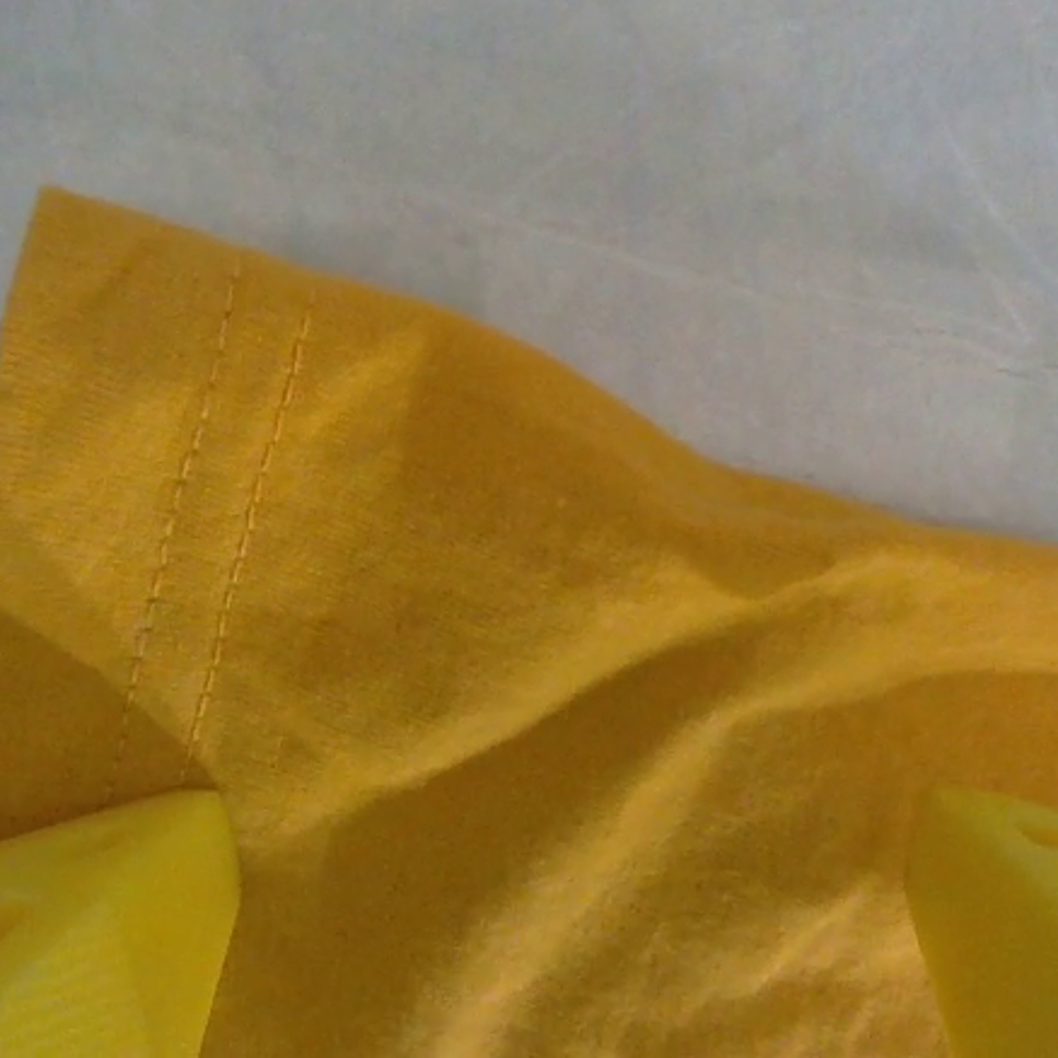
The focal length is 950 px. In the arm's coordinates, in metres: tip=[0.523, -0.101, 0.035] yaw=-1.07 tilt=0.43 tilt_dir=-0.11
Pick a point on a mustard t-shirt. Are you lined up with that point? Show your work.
Mustard t-shirt: at (602, 696)
Where the gripper would land: (554, 811)
Gap right in the image ≈ 0.006 m
Gap up in the image ≈ 0.011 m
Image right, in the arm's axes = (cos(yaw), sin(yaw)) = (cos(-1.07), sin(-1.07)) = (0.480, -0.877)
Image up, in the arm's axes = (-sin(yaw), cos(yaw)) = (0.877, 0.480)
Move = gap right × image right + gap up × image up = 0.006 × (0.480, -0.877) + 0.011 × (0.877, 0.480) = (0.013, 0.000) m
Target = tip + move = (0.523, -0.101) + (0.013, 0.000) = (0.536, -0.101) m
Length of the move = √(0.013² + 0.000²) = 0.013 m
Lined up (within 0.02 m)? 0.013 < 0.02, so yes
